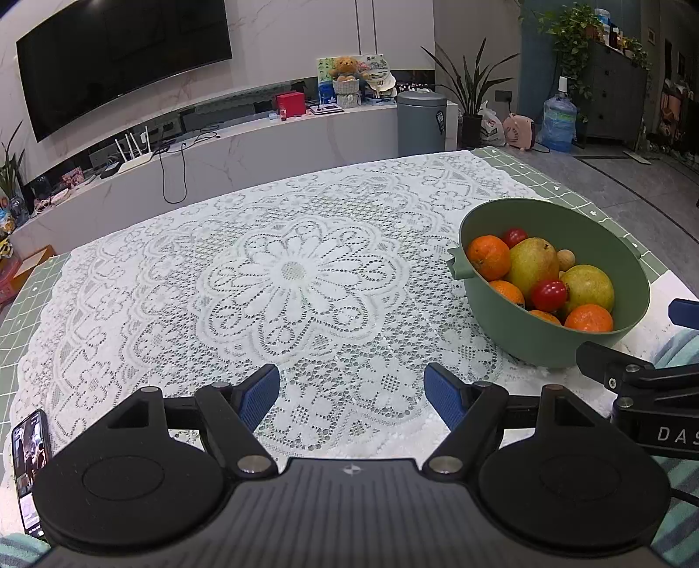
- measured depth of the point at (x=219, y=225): 482 mm
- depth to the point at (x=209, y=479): 51 mm
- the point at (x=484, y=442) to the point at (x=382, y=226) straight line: 391 mm
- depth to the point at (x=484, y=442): 66 mm
